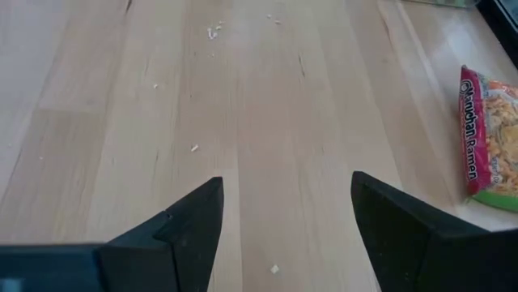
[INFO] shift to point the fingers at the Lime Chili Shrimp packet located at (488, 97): 20.4 centimeters right; 1.3 centimeters up
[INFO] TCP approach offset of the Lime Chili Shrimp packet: 14.7 centimeters
